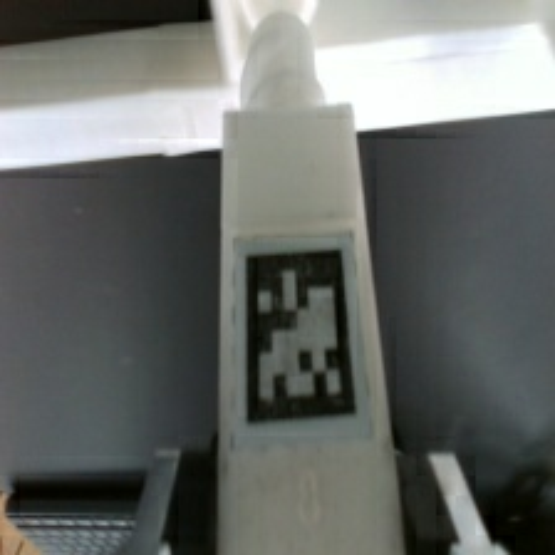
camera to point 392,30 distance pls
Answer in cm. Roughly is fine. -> 16 centimeters
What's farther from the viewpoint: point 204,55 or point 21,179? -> point 21,179
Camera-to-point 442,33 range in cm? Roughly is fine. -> 16 centimeters
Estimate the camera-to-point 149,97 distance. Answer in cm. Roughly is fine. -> 18 centimeters
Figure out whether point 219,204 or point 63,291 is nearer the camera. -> point 219,204
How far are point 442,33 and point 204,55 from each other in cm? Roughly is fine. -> 10 centimeters
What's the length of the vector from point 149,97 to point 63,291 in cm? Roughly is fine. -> 16 centimeters
